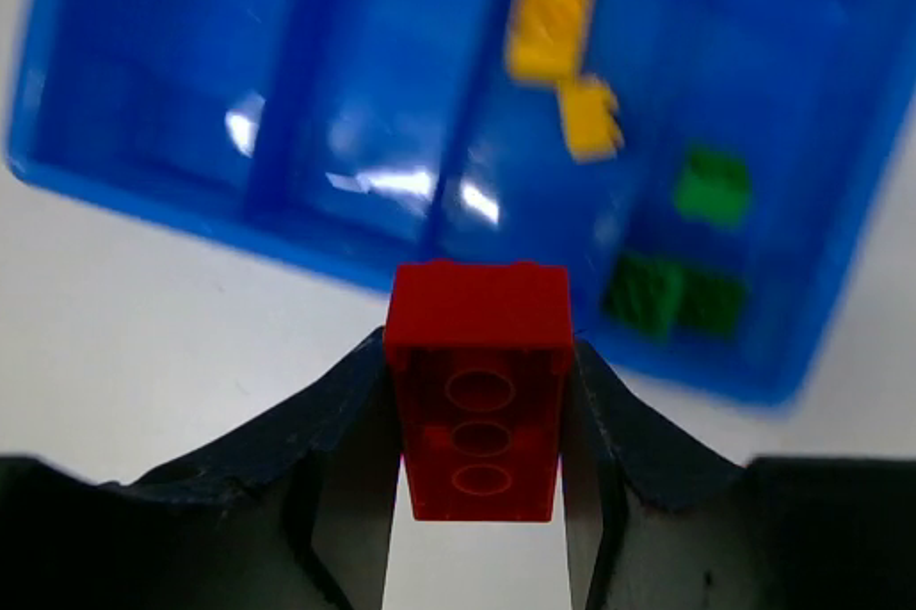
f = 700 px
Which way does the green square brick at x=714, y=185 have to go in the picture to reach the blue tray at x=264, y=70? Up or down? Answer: Up.
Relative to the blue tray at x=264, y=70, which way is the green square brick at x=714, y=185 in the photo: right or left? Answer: Right.
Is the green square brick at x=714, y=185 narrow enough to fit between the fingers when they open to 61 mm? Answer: Yep.
